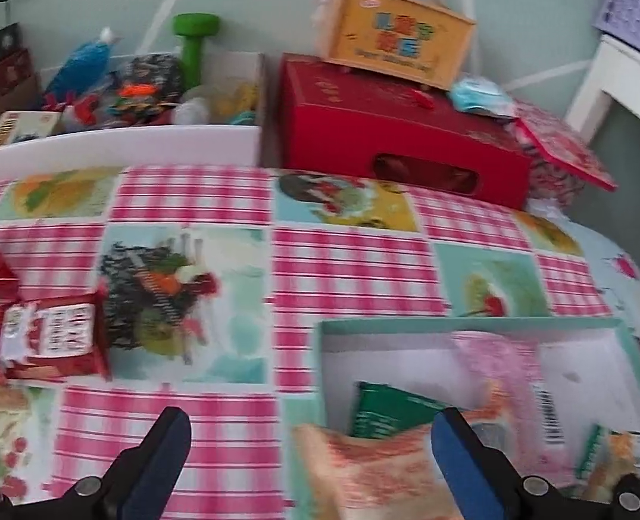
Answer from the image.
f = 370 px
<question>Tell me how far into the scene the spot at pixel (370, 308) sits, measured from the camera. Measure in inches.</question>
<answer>9.6</answer>
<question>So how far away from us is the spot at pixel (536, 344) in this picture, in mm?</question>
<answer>244</answer>
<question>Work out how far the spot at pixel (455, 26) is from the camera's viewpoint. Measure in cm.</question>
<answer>43.2</answer>
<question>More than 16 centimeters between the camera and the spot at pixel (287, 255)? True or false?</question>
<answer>true</answer>
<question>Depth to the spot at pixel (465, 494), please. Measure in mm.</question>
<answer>74</answer>
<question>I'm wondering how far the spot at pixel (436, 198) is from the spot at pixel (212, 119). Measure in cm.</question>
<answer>26.1</answer>
